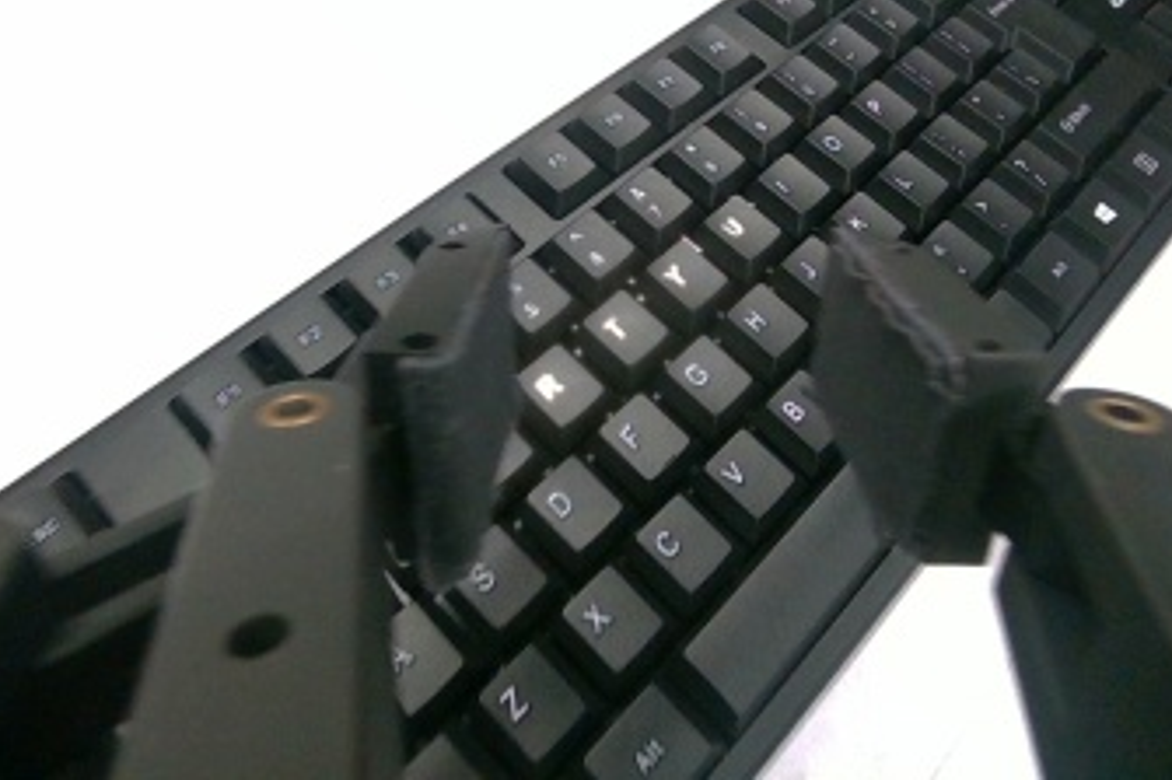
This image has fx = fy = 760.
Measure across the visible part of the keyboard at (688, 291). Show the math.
True span ~ 13.2 cm
Edges: (566, 109), (894, 597)
Apparent span = sqrt((894 - 566)**2 + (597 - 109)**2) = 588 px
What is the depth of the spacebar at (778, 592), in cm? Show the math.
True span ~ 1.6 cm
Edges: (753, 570), (821, 630)
Apparent span = sqrt((821 - 753)**2 + (630 - 570)**2) = 91 px
Depth = focal length * true span / apparent span = 760 * 1.6 / 91 = 13.4 cm
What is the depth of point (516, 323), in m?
0.155
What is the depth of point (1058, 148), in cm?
19.5
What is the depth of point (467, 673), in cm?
12.7
